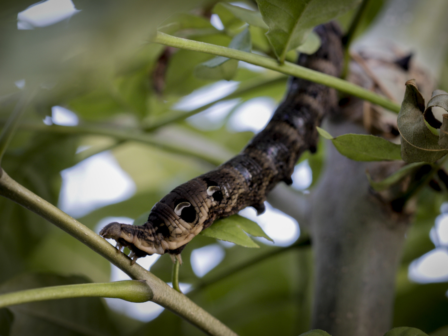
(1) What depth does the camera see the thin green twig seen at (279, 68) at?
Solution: That's 11.5 centimetres.
